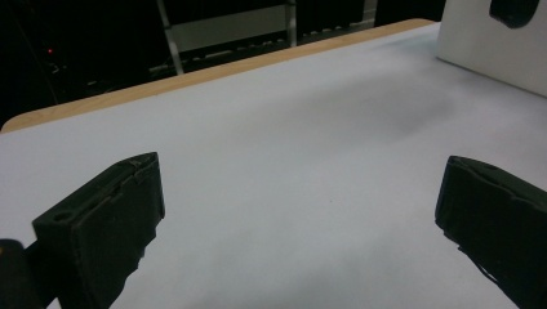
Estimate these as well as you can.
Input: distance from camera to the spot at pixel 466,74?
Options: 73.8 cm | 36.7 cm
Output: 36.7 cm
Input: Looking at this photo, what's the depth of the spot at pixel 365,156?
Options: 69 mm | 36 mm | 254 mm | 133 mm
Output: 254 mm
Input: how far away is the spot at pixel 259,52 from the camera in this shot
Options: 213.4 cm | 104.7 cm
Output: 213.4 cm
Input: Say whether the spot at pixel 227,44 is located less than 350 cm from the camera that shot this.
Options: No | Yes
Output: Yes
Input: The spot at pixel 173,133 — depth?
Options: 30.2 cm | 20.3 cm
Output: 30.2 cm
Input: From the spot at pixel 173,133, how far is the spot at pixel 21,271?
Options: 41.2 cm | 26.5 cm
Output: 26.5 cm
